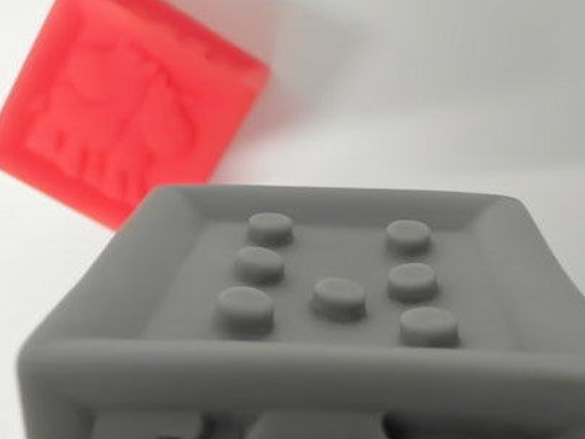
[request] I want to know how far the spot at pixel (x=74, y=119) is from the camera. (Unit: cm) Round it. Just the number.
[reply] 20
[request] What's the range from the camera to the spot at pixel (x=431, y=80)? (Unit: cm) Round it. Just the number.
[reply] 24
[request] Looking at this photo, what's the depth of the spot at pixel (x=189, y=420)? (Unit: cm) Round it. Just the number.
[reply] 7
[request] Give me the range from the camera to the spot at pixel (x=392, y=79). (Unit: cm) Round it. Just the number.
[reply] 24
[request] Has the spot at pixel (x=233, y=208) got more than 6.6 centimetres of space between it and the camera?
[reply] yes
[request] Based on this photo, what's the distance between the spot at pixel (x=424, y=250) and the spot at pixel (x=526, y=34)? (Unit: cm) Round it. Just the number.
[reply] 16
